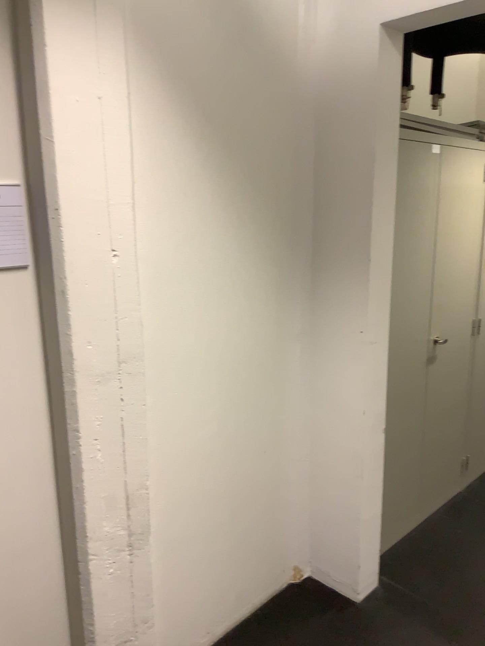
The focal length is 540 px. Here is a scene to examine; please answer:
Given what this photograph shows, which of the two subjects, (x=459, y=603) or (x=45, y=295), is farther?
(x=459, y=603)

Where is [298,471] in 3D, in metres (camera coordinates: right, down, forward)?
(0.24, 0.66, 2.28)

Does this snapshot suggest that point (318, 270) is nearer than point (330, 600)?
Yes

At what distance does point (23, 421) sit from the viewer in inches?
58.9

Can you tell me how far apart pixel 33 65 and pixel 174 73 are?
43 centimetres

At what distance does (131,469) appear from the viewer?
5.40 feet

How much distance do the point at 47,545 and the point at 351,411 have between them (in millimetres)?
1174

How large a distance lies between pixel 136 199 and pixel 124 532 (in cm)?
101

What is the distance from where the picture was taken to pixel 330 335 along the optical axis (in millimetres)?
2096

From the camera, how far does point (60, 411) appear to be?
4.90 feet

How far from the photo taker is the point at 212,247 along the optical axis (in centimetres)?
179

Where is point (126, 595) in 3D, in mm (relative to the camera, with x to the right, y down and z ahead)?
(-365, 887, 1702)

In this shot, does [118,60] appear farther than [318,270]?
No

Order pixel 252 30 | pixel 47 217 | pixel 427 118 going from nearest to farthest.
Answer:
pixel 47 217 < pixel 252 30 < pixel 427 118

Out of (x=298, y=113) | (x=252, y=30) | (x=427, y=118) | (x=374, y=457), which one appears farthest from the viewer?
(x=427, y=118)

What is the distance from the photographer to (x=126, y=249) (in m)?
1.54

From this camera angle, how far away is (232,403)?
77.4 inches

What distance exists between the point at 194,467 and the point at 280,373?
1.68 feet

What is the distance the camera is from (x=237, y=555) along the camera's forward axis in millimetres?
2109

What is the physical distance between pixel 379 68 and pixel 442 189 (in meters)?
0.86

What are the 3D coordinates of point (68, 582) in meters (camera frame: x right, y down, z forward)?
(-0.53, 0.81, 1.64)

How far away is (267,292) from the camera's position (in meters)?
2.02

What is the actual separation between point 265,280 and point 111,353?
69 cm
